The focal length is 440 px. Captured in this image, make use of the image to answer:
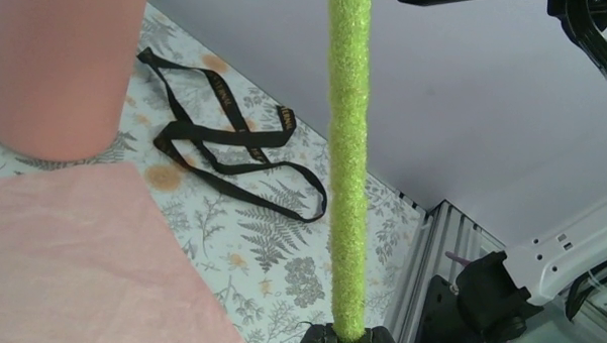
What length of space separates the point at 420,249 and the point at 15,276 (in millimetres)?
519

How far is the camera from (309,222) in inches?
23.15

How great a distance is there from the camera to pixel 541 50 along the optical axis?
0.634m

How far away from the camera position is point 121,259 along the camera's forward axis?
1.401 ft

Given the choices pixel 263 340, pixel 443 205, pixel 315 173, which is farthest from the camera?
pixel 443 205

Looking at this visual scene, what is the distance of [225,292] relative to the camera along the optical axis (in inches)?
17.95

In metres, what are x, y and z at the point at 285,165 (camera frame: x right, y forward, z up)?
(-0.025, 0.650, 0.008)

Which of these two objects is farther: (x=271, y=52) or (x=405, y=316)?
(x=271, y=52)

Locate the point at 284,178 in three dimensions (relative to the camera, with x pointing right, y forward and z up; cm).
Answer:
(-2.6, 63.0, -1.0)

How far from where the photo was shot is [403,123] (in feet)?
2.532

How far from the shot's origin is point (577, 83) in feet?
2.076

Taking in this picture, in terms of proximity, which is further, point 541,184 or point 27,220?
point 541,184

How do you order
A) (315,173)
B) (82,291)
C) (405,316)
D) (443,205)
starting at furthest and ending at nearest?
(443,205), (315,173), (405,316), (82,291)

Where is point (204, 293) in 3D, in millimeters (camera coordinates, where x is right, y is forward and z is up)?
(-98, 442, -122)

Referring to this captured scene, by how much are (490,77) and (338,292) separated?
2.242 feet

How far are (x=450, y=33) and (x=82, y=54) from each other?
519mm

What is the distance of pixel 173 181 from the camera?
52.8 cm

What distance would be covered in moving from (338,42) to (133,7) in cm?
37.0

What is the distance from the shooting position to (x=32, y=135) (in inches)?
17.12

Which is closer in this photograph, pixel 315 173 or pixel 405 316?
pixel 405 316

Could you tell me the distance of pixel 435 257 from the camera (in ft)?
2.183

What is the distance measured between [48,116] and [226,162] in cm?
22.0

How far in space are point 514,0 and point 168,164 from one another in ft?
1.753
